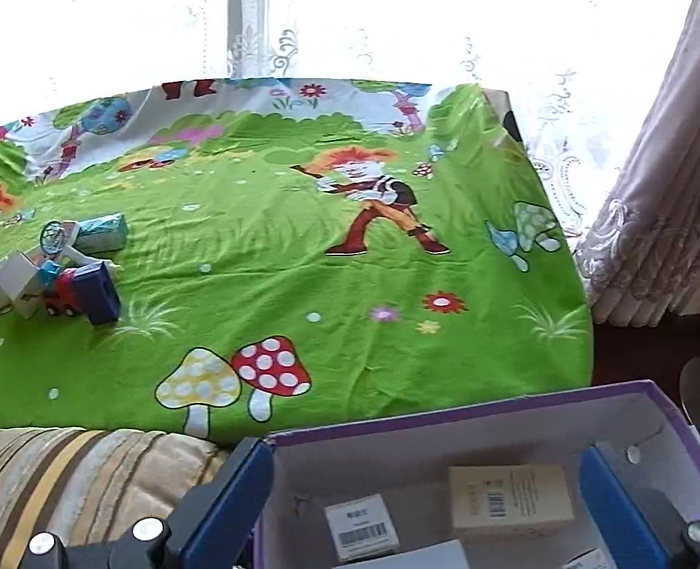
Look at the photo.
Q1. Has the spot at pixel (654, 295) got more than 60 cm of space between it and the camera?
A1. Yes.

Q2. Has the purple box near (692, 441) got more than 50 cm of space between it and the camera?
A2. No.

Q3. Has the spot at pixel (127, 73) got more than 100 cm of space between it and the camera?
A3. No.

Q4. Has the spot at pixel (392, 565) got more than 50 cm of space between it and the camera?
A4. No.

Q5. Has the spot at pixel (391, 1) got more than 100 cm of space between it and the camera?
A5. No.

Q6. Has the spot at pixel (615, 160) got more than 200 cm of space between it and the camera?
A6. No.

